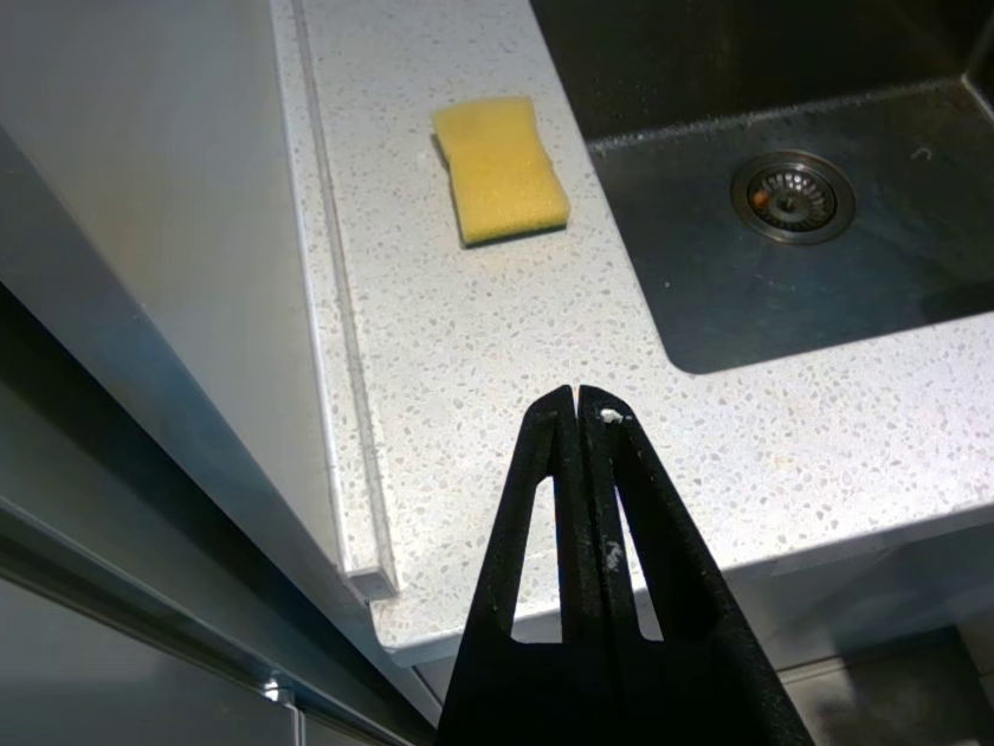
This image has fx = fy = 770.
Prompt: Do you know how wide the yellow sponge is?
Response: 5.6 centimetres

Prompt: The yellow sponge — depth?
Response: 42.2 centimetres

